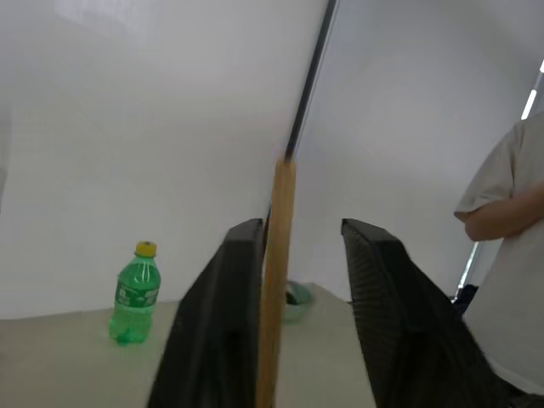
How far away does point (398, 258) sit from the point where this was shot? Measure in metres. 0.074 m.
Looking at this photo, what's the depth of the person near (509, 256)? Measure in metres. 0.831 m.
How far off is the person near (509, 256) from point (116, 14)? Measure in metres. 1.001 m.
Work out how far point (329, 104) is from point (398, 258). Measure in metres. 0.875 m.
